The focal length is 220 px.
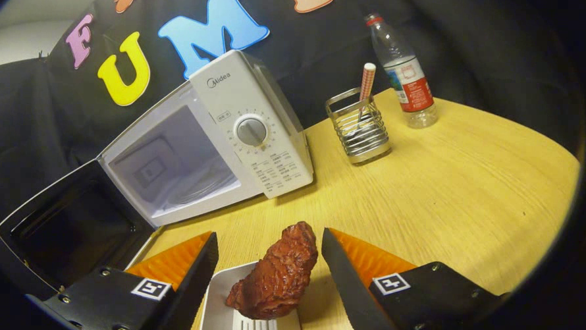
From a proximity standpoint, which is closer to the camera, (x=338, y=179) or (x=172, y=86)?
(x=338, y=179)

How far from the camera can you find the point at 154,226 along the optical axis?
0.387 meters

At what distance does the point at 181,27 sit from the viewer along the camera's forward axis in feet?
1.774

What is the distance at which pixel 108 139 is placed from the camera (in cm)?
70.6

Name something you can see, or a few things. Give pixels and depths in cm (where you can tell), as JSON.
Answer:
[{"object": "wire holder", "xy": [359, 131]}, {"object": "wooden table", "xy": [453, 193]}, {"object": "clear water bottle", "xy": [404, 75]}, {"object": "white microwave", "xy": [236, 128], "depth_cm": 26.5}]

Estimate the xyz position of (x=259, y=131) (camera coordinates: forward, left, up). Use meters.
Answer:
(0.267, 0.043, 0.049)

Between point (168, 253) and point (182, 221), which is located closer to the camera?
point (168, 253)

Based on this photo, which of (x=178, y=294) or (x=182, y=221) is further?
(x=182, y=221)

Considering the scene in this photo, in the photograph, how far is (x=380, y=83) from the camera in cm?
62.0

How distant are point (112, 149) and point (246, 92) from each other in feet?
0.988

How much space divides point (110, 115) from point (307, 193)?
92.1 centimetres

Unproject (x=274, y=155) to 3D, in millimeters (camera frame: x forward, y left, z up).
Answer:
(290, 25, 15)

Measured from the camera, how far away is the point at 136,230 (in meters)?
0.359

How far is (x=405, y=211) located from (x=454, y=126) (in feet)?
0.652

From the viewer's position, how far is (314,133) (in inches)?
21.31

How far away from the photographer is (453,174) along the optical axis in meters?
0.200

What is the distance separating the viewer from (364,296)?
73 millimetres

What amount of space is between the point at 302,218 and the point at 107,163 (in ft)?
1.290
